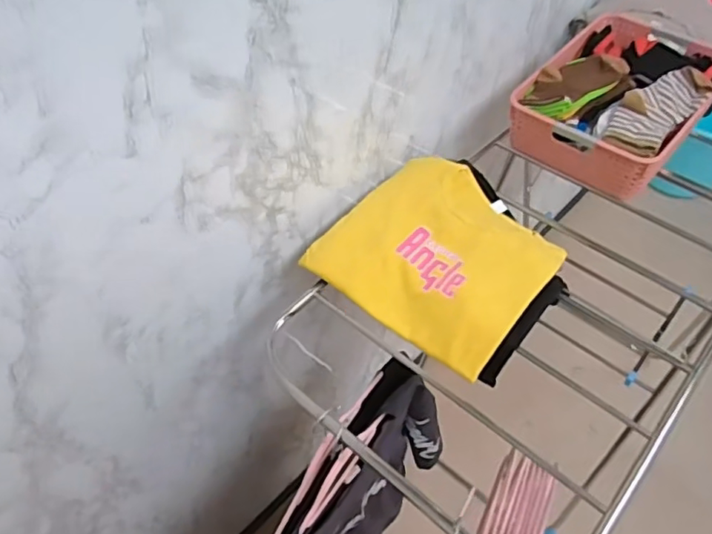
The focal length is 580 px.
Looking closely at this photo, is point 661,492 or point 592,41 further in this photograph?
point 661,492

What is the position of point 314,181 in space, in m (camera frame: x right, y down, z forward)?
(-0.059, -0.121, 0.818)

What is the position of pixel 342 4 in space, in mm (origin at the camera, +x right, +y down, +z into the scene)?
(-16, -307, 674)

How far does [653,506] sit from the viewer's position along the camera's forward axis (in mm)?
1622

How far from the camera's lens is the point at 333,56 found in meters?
0.709

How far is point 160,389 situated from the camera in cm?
80.1

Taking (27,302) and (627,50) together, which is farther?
(627,50)

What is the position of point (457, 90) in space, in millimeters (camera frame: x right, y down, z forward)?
(174, -304, 992)

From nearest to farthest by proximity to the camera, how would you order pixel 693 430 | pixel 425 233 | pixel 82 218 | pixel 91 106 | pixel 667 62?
pixel 91 106, pixel 82 218, pixel 425 233, pixel 667 62, pixel 693 430

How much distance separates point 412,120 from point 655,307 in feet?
2.274

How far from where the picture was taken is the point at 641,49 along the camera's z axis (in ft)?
3.391

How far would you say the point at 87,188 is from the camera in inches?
21.67

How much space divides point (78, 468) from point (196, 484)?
0.305 meters

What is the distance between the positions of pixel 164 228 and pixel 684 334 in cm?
101.5

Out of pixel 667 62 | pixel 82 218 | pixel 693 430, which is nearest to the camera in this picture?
pixel 82 218

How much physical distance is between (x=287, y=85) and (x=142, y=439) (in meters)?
0.540

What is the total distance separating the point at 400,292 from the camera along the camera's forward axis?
2.554 feet

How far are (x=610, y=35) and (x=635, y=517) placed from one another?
132.7 centimetres

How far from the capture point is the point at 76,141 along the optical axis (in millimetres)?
516

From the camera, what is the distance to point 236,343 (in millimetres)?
894

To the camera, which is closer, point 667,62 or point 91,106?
point 91,106

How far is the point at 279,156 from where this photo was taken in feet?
2.422

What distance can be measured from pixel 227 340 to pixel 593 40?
2.719 feet
